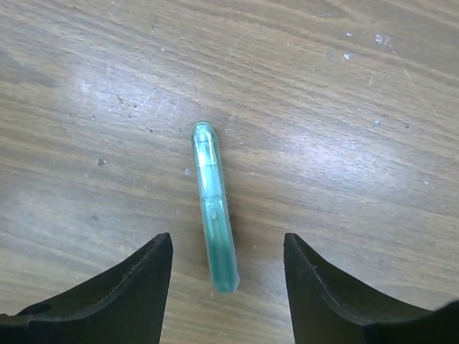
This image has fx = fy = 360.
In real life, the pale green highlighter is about 8.6 cm long.
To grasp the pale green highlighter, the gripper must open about 1.2 cm.
